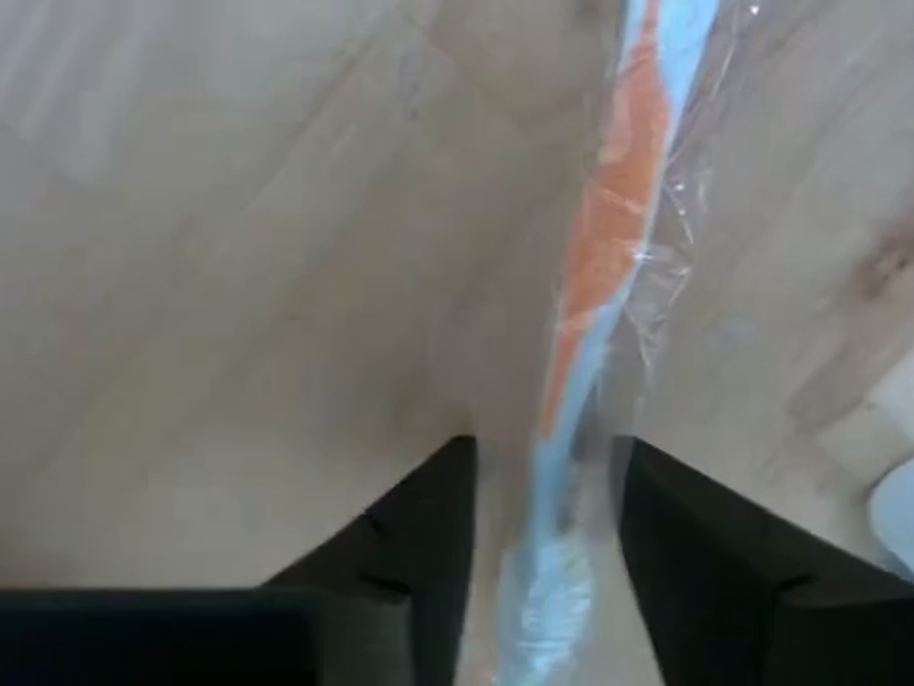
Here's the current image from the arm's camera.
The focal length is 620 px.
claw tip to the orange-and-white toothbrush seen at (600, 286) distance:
33 mm
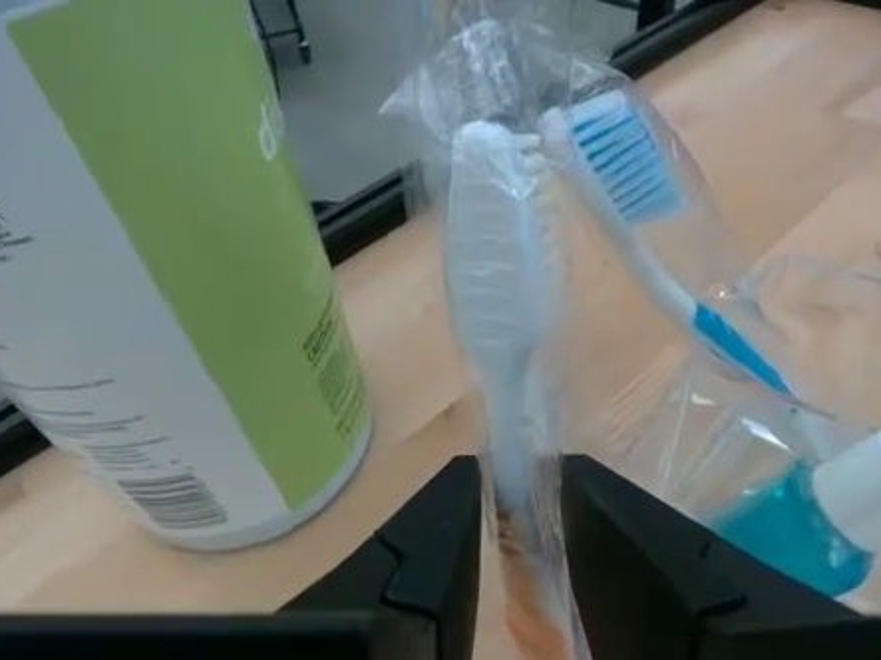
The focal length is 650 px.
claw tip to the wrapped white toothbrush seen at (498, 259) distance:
37 mm
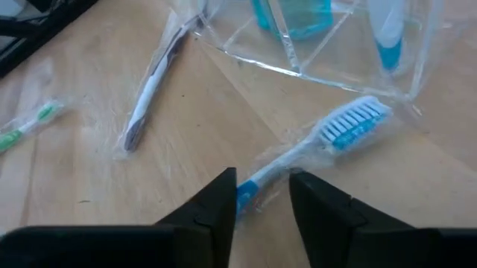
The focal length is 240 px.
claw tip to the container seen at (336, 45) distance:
85 mm
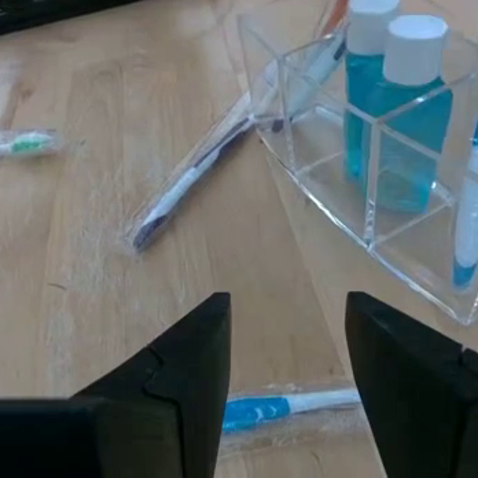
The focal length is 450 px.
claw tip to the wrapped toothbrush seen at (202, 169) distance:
180 mm
